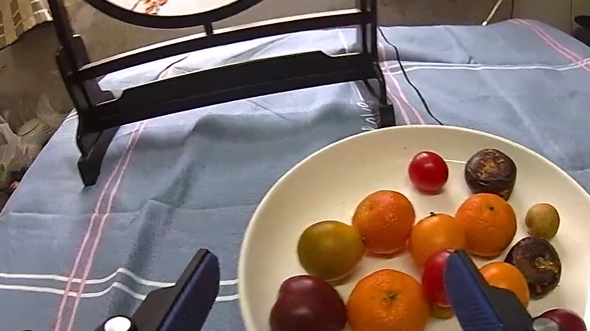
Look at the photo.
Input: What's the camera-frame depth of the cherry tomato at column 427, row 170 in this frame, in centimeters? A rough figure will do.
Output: ~26 cm
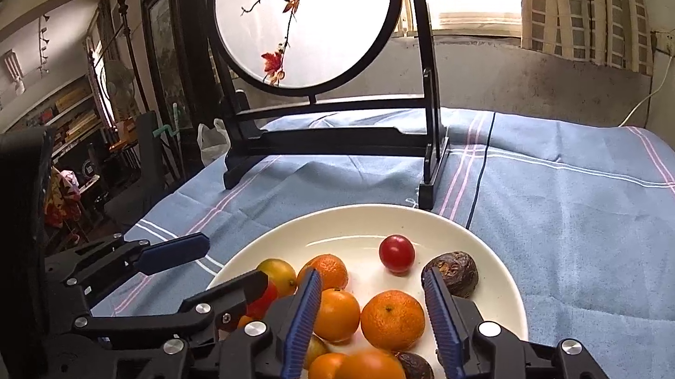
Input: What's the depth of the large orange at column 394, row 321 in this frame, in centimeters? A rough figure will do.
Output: ~17 cm
